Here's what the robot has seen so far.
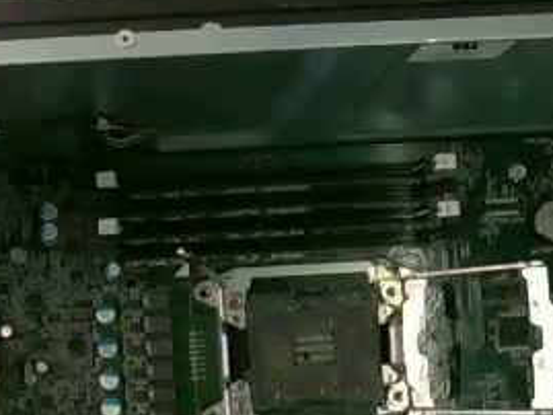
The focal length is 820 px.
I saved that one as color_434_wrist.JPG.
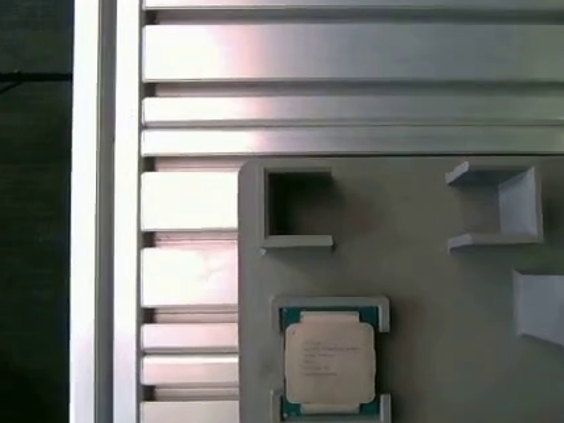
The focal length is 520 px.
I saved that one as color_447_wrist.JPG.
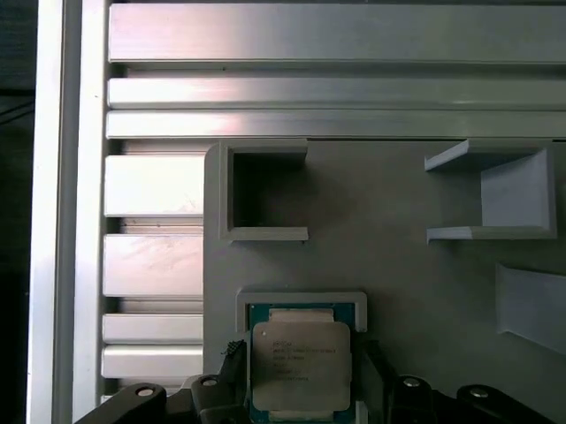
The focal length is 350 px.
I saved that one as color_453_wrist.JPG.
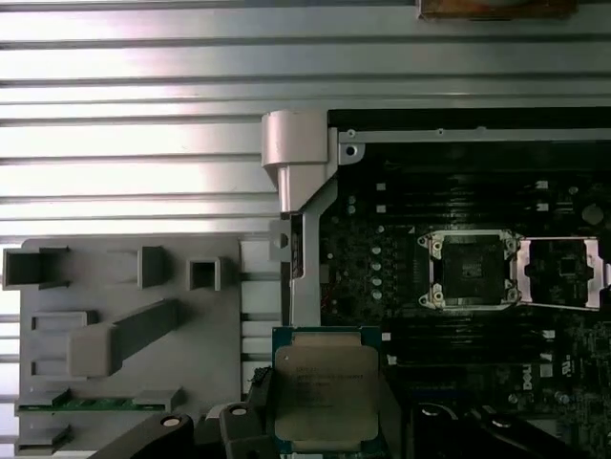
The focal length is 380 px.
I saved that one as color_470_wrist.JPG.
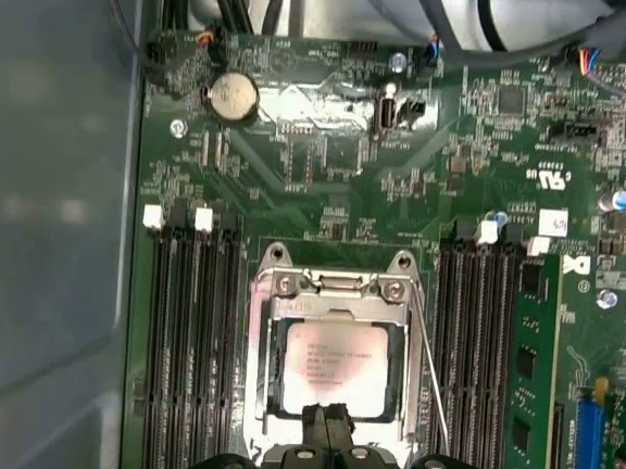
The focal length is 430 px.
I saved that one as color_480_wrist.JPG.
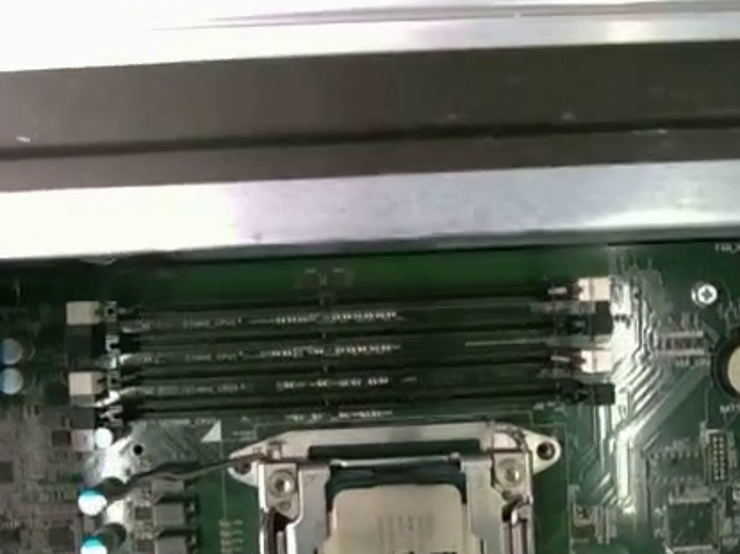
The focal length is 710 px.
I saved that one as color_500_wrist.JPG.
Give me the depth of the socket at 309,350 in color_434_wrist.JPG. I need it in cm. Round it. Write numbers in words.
Thirty-six centimetres
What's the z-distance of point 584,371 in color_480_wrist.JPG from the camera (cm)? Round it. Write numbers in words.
Nineteen centimetres
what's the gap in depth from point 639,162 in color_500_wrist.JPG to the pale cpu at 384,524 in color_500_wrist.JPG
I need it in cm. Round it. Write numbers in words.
Fourteen centimetres
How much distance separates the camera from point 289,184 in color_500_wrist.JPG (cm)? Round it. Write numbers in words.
Seven centimetres
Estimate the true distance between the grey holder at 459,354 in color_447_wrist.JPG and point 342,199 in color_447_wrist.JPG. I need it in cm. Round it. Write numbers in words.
Ten centimetres
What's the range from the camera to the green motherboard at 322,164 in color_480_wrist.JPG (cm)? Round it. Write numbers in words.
Nineteen centimetres
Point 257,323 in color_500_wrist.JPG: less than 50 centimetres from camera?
Yep
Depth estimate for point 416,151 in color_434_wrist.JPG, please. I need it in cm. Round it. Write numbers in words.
Thirty-nine centimetres
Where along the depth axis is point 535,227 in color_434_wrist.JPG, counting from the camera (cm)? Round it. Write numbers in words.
Thirty-nine centimetres
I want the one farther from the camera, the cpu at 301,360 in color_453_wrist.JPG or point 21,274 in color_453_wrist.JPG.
Point 21,274 in color_453_wrist.JPG
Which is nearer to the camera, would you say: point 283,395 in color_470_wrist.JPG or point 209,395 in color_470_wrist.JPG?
Point 283,395 in color_470_wrist.JPG
